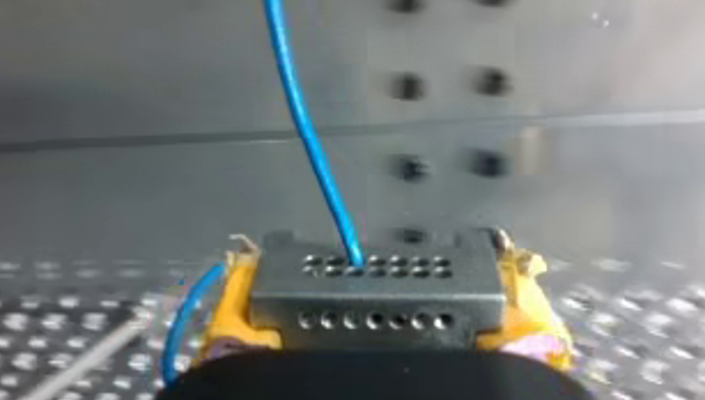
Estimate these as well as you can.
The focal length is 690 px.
Out of the surface at [120, 378] and the surface at [407, 116], closest to the camera is the surface at [407, 116].
In camera coordinates, the surface at [589, 185] has a depth of ten inches.
Looking through the camera, the surface at [138, 14] is about eleven inches away.
